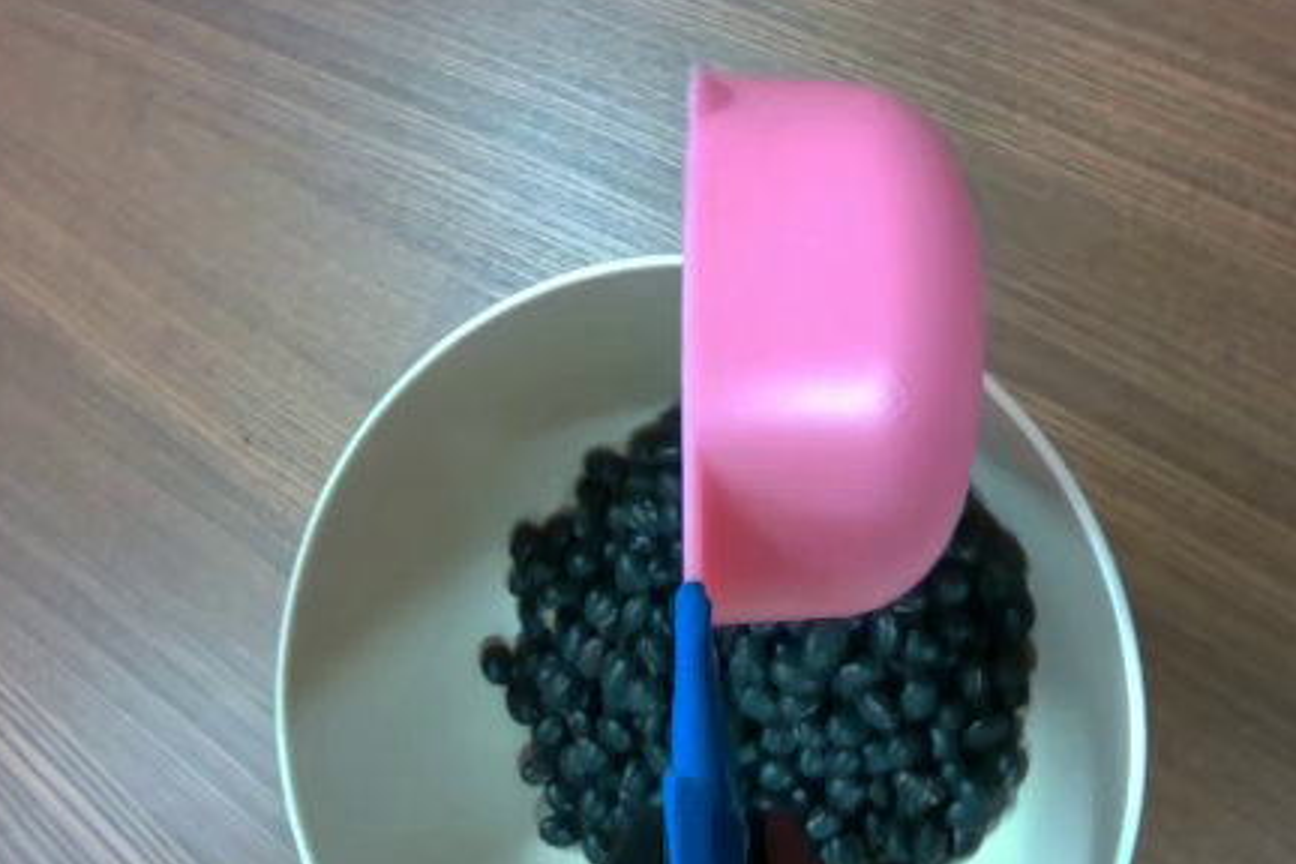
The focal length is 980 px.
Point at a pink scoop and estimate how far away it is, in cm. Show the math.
Pixel: (832, 244)
Endpoints: (686, 345), (983, 351)
Size in pixels = √((983 − 686)² + (351 − 345)²) = 297 px
Physical size ≈ 3.7 cm
Depth = focal length × physical size ÷ size in pixels = 980 × 3.7 ÷ 297 = 12.2 cm
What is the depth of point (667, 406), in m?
0.236
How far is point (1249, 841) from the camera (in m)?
0.236
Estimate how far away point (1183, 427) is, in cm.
24.7
